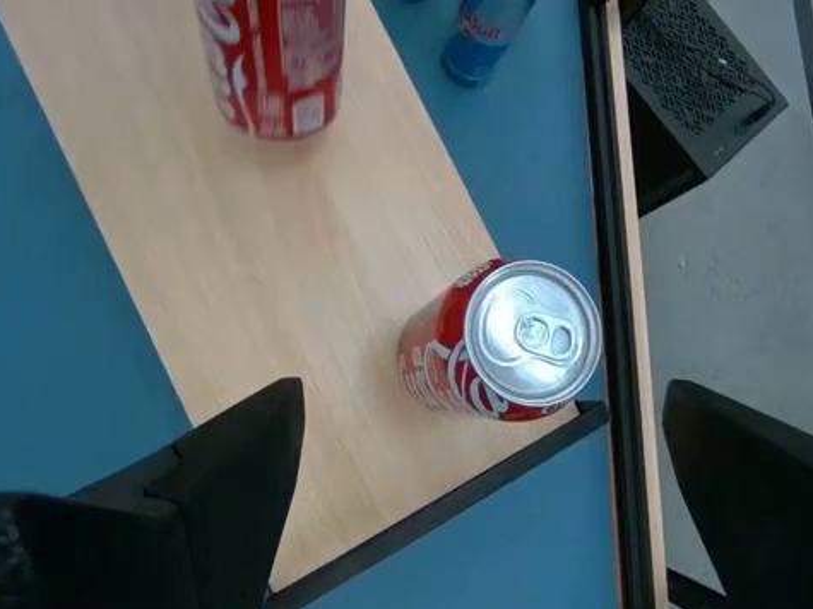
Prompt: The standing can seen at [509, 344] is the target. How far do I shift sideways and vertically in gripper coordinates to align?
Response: 16 millimeters to the right, 26 millimeters down

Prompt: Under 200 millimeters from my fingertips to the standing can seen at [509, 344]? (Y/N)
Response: Y

